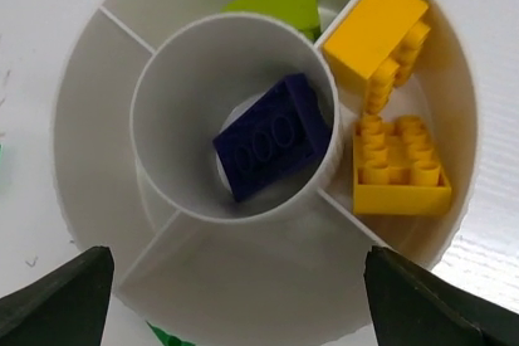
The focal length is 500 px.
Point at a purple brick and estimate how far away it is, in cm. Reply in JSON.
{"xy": [270, 137], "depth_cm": 19.7}
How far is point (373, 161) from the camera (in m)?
0.174
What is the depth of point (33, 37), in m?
0.295
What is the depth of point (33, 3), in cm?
29.6
